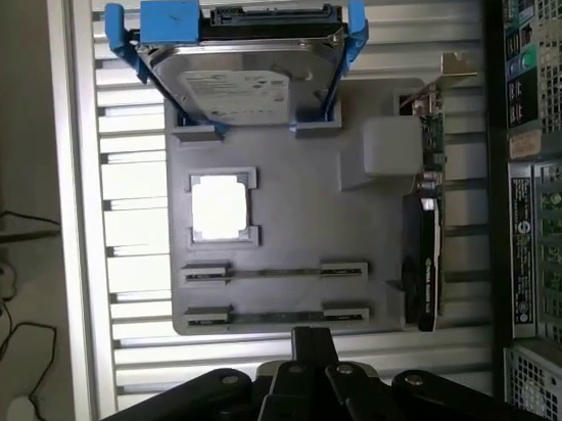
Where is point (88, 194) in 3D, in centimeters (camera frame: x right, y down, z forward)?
(-16.4, -1.3, 34.2)

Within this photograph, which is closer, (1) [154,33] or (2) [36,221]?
(1) [154,33]

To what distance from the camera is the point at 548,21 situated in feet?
0.887

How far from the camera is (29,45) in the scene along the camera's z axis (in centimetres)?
116.2

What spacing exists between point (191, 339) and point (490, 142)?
0.297 metres

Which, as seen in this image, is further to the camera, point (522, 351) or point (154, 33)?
point (522, 351)

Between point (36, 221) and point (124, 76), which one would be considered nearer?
point (124, 76)

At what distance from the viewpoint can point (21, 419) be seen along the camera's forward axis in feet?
3.914

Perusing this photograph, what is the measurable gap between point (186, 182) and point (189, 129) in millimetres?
51

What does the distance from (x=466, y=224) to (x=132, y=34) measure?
0.291 meters

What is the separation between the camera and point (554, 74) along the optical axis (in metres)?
0.268

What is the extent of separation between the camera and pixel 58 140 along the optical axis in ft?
1.113

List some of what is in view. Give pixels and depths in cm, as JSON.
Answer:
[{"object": "square processor chip", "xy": [220, 212], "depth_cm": 31.9}, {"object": "grey fixture", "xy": [291, 224], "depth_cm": 33.1}, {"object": "hard drive", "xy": [235, 76], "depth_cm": 21.9}, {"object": "green expansion card", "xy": [425, 224], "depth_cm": 26.0}, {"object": "ram", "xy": [276, 272], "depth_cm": 33.1}]

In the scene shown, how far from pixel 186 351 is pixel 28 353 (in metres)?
1.152

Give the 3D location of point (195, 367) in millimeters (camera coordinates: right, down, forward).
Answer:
(-73, 135, 342)

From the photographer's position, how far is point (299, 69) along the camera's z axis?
0.215m

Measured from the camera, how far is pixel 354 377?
0.103 meters

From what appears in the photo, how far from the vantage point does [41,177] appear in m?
1.162
